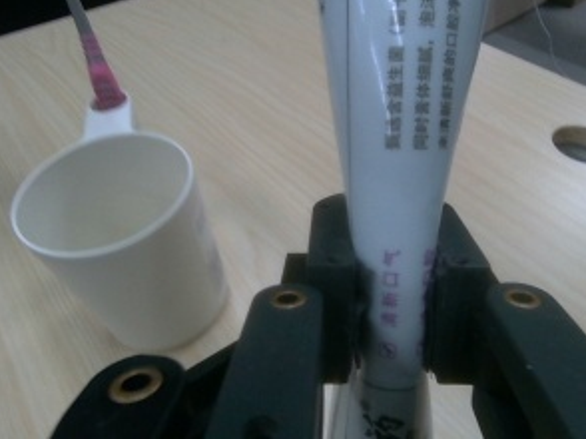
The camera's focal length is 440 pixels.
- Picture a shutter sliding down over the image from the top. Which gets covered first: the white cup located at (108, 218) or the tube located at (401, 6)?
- The tube
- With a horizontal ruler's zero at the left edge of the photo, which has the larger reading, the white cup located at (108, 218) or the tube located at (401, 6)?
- The tube
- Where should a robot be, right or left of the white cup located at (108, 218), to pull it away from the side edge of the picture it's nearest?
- Right
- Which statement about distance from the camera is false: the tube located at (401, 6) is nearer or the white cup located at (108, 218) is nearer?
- The white cup is nearer
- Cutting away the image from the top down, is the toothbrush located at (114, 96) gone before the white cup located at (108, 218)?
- Yes
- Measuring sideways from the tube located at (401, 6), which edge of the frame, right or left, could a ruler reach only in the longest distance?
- Left
